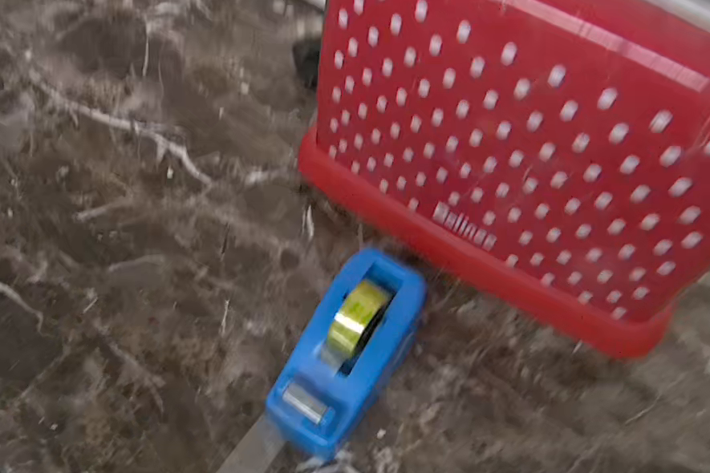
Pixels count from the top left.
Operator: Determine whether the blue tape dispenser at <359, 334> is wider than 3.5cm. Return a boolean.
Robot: true
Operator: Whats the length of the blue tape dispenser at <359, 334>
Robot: A ruler laid along the blue tape dispenser at <359, 334> would read about 12.1cm.
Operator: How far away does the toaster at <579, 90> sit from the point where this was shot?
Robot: Judging by eye, the toaster at <579, 90> is 24.7cm from the camera.
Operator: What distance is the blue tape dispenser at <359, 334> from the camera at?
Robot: From the viewpoint of this photo, the blue tape dispenser at <359, 334> is 30.7cm away.
